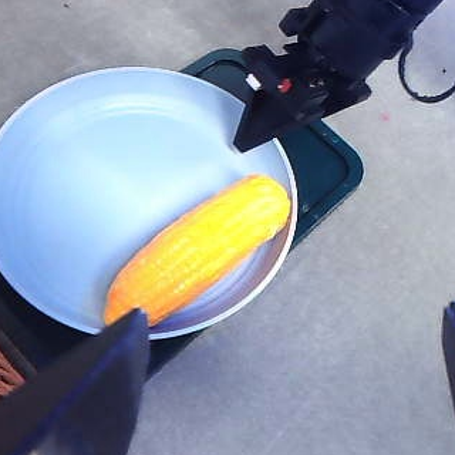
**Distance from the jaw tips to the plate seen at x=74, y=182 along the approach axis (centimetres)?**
31

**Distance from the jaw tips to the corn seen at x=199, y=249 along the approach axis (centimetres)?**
25

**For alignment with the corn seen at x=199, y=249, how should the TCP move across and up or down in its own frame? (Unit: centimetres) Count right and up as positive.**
-6, -11

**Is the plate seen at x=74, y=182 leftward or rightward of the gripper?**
left

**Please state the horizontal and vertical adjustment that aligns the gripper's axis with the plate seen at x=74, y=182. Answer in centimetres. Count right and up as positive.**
-15, -9

